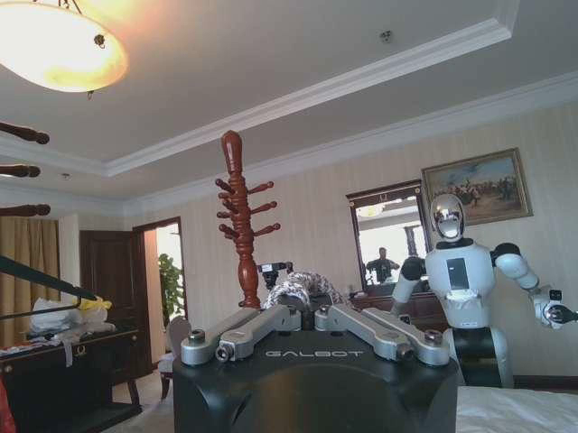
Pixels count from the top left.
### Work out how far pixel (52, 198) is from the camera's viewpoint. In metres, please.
4.385 metres.

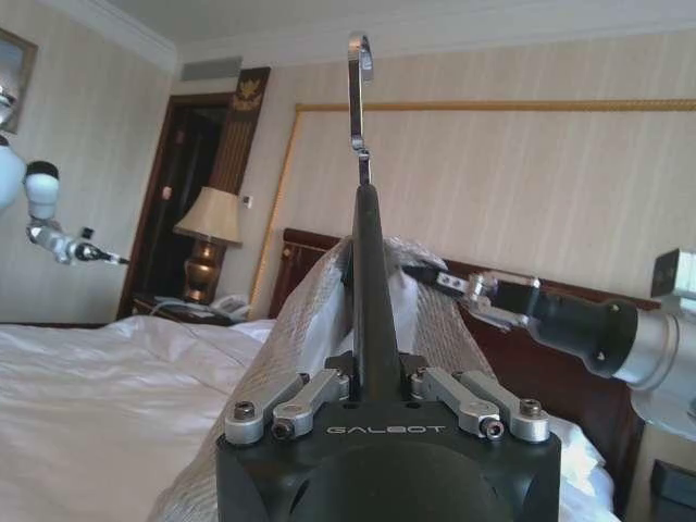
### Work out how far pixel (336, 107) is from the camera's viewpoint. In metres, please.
2.594 metres.

